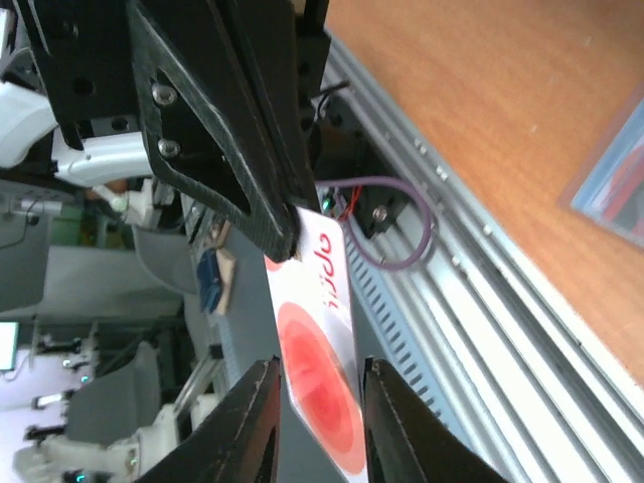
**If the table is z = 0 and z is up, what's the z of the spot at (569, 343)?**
Measured up from the table, the spot at (569, 343) is at 0 mm.

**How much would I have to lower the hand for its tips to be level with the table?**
The tool tip's height over the table is 228 mm.

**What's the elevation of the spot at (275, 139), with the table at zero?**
Relative to the table, the height of the spot at (275, 139) is 237 mm.

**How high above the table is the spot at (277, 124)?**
The spot at (277, 124) is 237 mm above the table.

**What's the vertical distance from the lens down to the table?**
The lens's height over the table is 286 mm.

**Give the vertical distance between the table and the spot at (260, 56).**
The spot at (260, 56) is 241 mm above the table.

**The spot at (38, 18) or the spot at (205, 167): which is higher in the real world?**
Of the spot at (38, 18) and the spot at (205, 167), the spot at (38, 18) is higher.

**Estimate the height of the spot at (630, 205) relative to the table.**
Relative to the table, the height of the spot at (630, 205) is 18 mm.

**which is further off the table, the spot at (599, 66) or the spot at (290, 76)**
The one that's higher is the spot at (290, 76).

